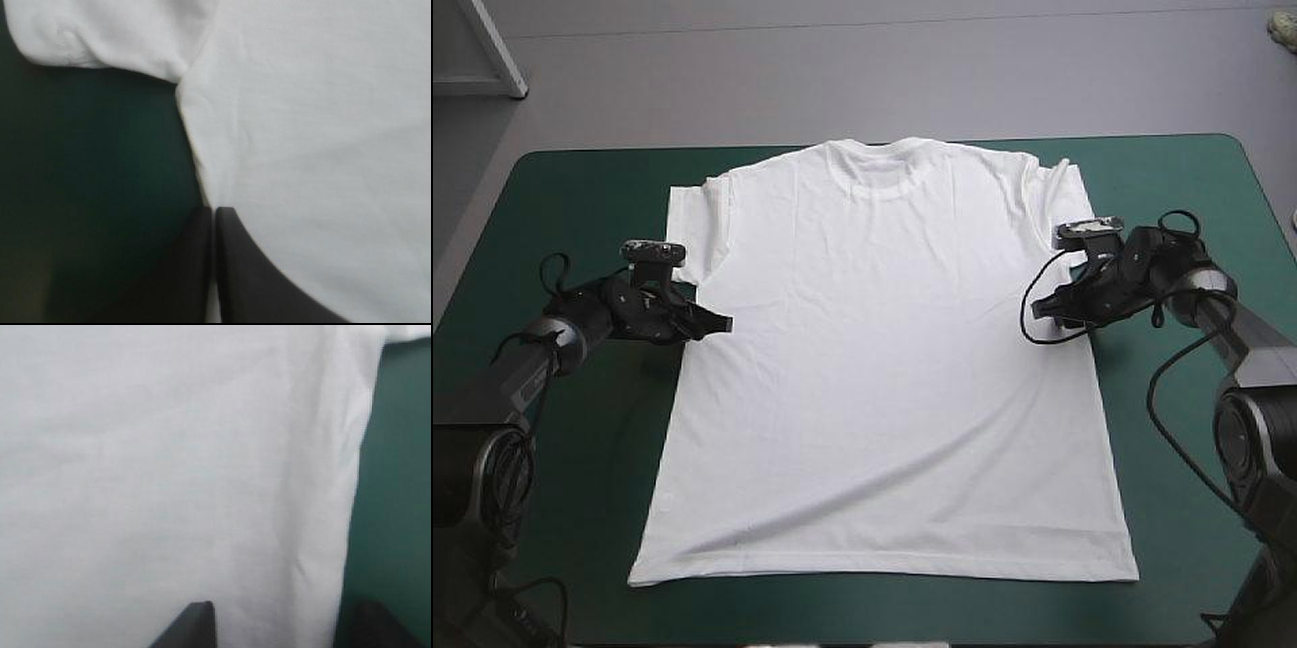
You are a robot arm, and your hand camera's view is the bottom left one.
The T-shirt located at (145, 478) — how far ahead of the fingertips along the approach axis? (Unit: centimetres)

2.2 centimetres.

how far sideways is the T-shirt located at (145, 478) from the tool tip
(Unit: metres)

My estimate is 0.038 metres to the left.

